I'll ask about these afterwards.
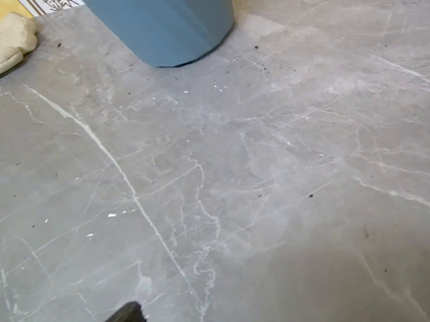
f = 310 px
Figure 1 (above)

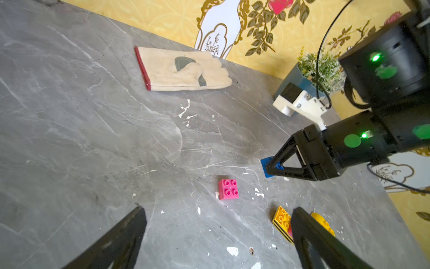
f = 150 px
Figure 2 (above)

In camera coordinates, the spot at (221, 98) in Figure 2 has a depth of 16.7 inches.
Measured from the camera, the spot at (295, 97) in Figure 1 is 9.8 inches away.
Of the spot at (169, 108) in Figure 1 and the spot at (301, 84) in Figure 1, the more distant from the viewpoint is the spot at (169, 108) in Figure 1.
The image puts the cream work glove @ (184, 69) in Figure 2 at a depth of 15.5 inches.
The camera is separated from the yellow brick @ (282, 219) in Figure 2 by 11.3 inches.
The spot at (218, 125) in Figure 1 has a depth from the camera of 10.6 inches.
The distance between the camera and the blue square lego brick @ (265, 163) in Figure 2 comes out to 10.1 inches.
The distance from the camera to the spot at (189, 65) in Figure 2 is 16.0 inches.
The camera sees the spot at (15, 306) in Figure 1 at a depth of 9.8 inches.
